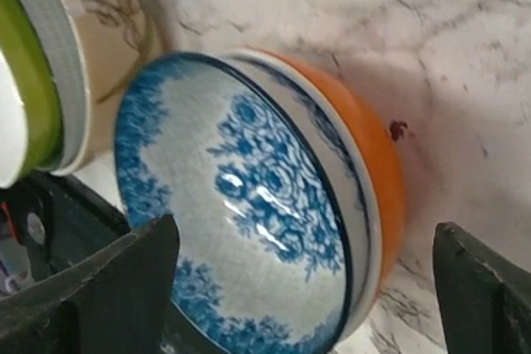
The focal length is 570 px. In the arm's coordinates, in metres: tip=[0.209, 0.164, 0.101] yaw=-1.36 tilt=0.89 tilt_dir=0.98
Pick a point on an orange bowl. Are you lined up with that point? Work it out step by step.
Orange bowl: pixel (370, 133)
Where the gripper would land, going straight down: (351, 212)
Offset right in the image: about -0.014 m, ignoring height (the point only appears right of the landing spot because of the viewpoint)
Offset up in the image: about 0.016 m
Image right, in the arm's axes = (cos(yaw), sin(yaw)) = (cos(-1.36), sin(-1.36)) = (0.209, -0.978)
Image up, in the arm's axes = (-sin(yaw), cos(yaw)) = (0.978, 0.209)
Move = offset right * image right + offset up * image up = -0.014 * (0.209, -0.978) + 0.016 * (0.978, 0.209) = (0.013, 0.017) m
New position = tip + move = (0.209, 0.164) + (0.013, 0.017) = (0.222, 0.181) m
Length of the move = sqrt(0.013^2 + 0.017^2) = 0.021 m
Lined up (within 0.02 m)? 0.021 >= 0.02, so no
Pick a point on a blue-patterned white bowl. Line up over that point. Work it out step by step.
Blue-patterned white bowl: pixel (208, 152)
Where the gripper would land, going straight down: (351, 212)
Offset right in the image: about -0.098 m
Offset up in the image: about -0.004 m
Image right, in the arm's axes = (cos(yaw), sin(yaw)) = (cos(-1.36), sin(-1.36)) = (0.209, -0.978)
Image up, in the arm's axes = (-sin(yaw), cos(yaw)) = (0.978, 0.209)
Move = offset right * image right + offset up * image up = -0.098 * (0.209, -0.978) + (-0.004) * (0.978, 0.209) = (-0.024, 0.095) m
New position = tip + move = (0.209, 0.164) + (-0.024, 0.095) = (0.185, 0.259) m
Length of the move = sqrt((-0.024)^2 + 0.095^2) = 0.098 m
Lined up to begin with (within 0.02 m)? 0.098 >= 0.02, so no
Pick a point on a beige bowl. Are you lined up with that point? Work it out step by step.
Beige bowl: pixel (118, 38)
Where the gripper would land, going straight down: (351, 212)
Offset right in the image: about -0.158 m
Offset up in the image: about 0.043 m
Image right, in the arm's axes = (cos(yaw), sin(yaw)) = (cos(-1.36), sin(-1.36)) = (0.209, -0.978)
Image up, in the arm's axes = (-sin(yaw), cos(yaw)) = (0.978, 0.209)
Move = offset right * image right + offset up * image up = -0.158 * (0.209, -0.978) + 0.043 * (0.978, 0.209) = (0.009, 0.164) m
New position = tip + move = (0.209, 0.164) + (0.009, 0.164) = (0.218, 0.328) m
Length of the move = sqrt(0.009^2 + 0.164^2) = 0.164 m
Lined up (within 0.02 m)? 0.164 >= 0.02, so no
